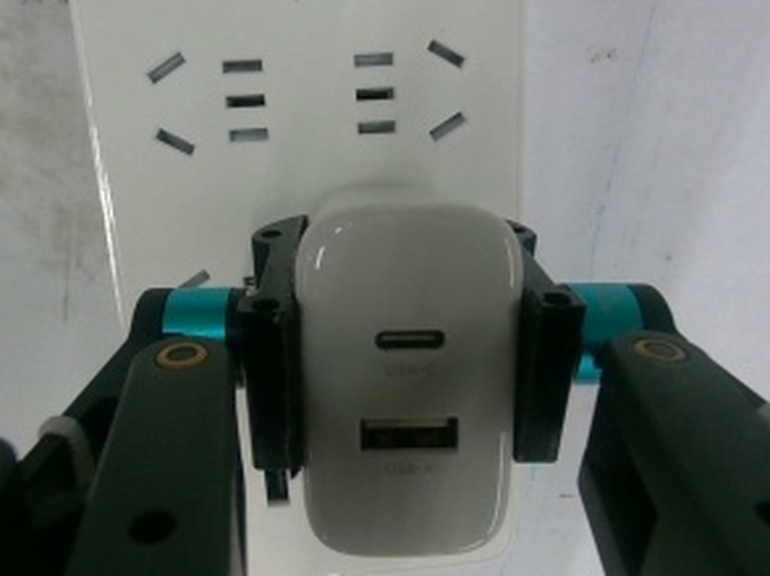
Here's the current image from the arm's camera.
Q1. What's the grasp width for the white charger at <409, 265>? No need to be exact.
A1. about 3 centimetres

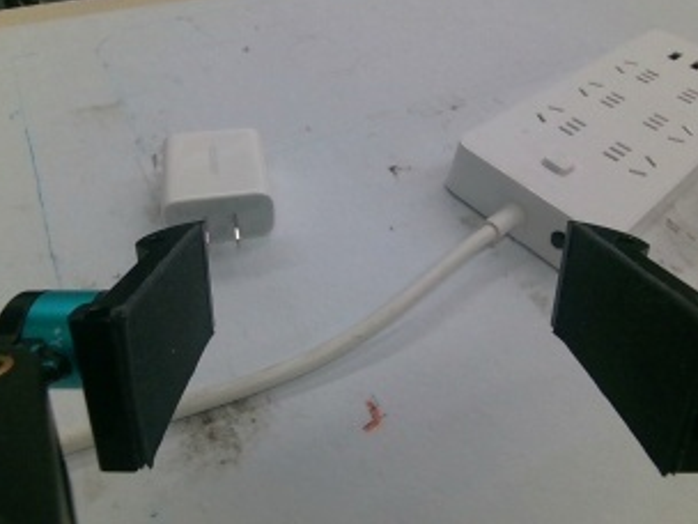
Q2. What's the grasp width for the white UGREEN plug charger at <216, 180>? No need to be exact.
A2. about 4 centimetres

